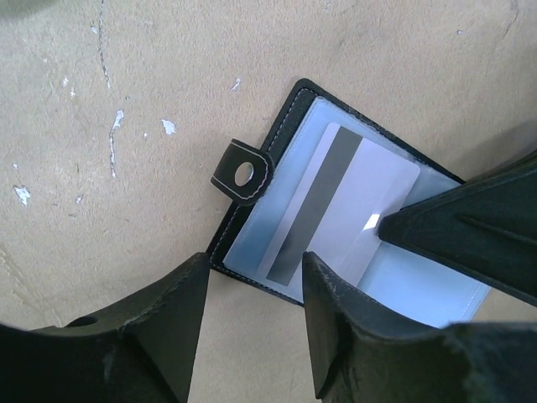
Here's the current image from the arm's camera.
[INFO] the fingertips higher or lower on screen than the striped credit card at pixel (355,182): Lower
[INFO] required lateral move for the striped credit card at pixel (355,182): Right
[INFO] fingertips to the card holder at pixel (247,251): 20mm
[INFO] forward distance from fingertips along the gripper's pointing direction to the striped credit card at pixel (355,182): 38mm
